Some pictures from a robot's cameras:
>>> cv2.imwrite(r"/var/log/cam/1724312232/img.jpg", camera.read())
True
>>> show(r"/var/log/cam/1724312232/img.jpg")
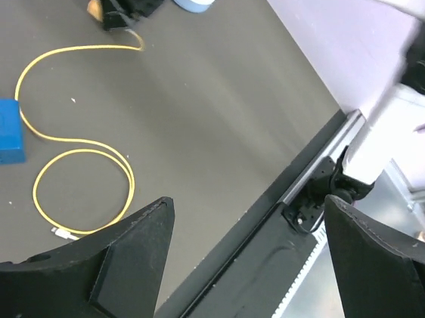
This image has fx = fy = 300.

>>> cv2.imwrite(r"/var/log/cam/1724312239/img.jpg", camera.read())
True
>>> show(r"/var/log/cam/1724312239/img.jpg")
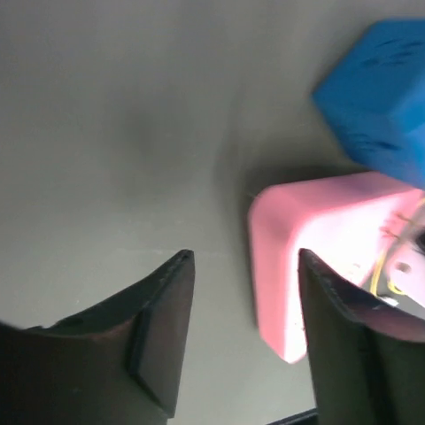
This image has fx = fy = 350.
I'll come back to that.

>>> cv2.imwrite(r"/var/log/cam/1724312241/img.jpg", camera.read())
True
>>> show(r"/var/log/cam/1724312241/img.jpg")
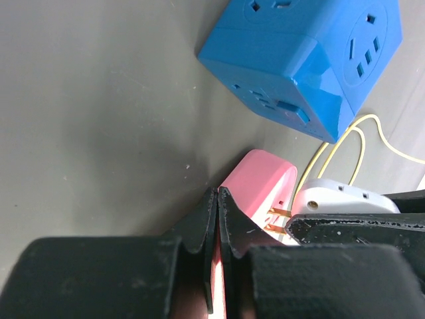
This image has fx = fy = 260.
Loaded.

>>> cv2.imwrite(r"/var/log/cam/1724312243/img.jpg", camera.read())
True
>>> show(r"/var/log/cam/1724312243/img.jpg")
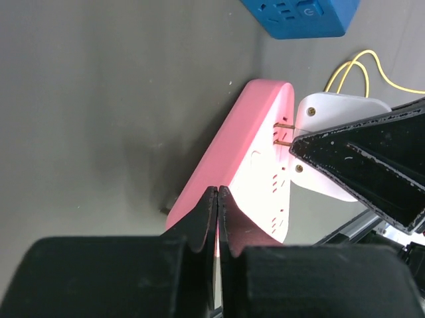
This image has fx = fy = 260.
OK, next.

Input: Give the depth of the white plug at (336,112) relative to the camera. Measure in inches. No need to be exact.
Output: 6
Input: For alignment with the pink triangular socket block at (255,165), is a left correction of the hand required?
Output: No.
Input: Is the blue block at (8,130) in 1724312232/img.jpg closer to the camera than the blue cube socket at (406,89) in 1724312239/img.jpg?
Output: No.
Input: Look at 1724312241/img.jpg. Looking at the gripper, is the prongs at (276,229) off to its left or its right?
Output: right
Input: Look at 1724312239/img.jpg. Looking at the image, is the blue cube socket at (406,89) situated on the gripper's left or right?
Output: right
